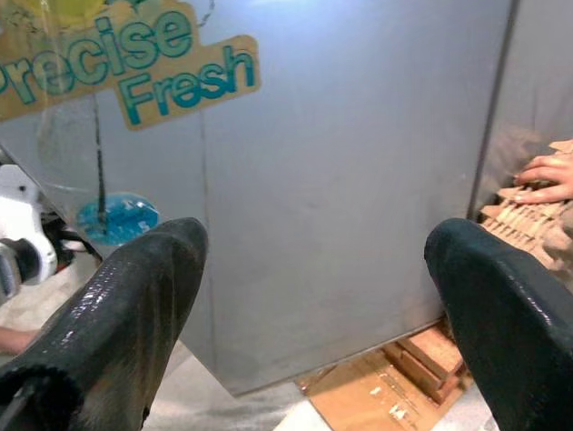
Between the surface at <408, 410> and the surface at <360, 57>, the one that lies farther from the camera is the surface at <408, 410>.
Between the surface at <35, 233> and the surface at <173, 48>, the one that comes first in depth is the surface at <173, 48>.
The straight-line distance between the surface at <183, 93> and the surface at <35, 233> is 208 mm.
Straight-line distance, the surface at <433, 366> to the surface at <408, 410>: 168 mm.
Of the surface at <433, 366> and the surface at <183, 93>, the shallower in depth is the surface at <183, 93>.
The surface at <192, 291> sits 91 mm from the camera.
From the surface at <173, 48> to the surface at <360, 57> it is 174 mm.
